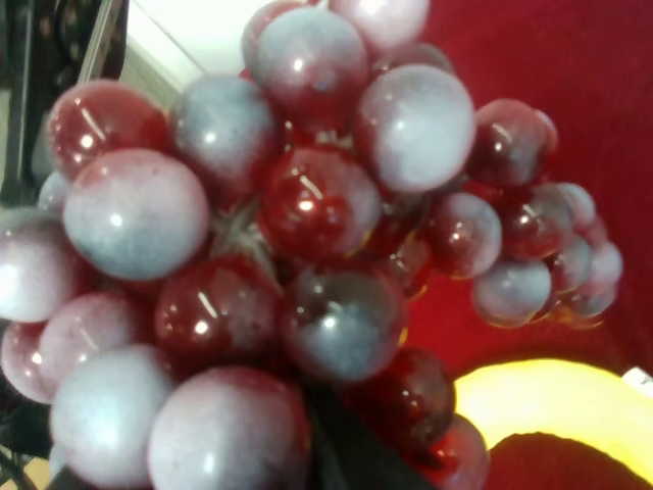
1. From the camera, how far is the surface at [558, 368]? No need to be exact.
roughly 15in
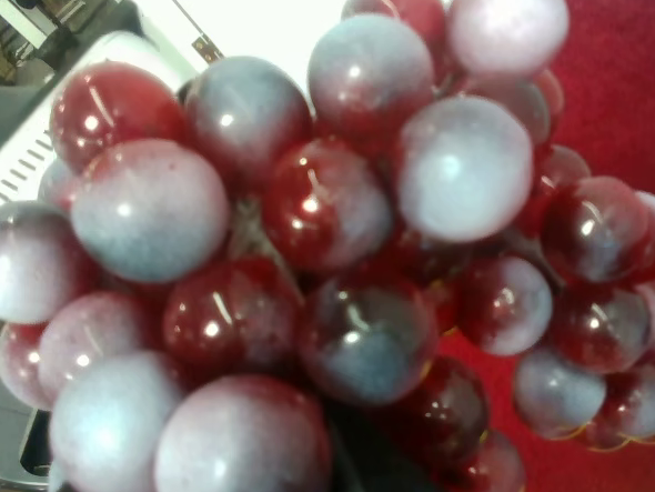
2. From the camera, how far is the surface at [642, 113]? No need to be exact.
roughly 17in
